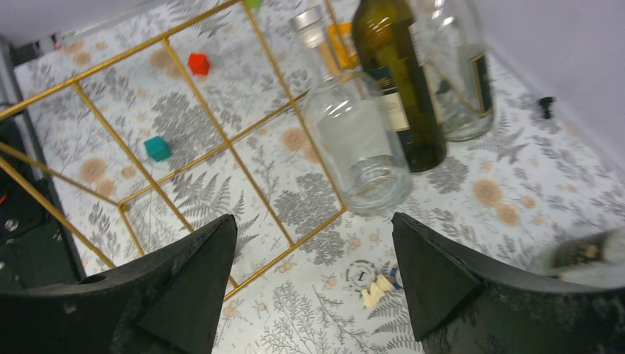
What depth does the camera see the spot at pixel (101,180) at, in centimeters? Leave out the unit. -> 46.5
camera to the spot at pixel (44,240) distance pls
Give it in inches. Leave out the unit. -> 17.0
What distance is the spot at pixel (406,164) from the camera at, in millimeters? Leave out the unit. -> 389
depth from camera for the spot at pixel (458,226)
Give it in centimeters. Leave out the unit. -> 43.4
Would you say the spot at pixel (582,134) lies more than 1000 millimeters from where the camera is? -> No.
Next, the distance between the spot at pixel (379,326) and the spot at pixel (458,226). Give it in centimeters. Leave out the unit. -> 17.0
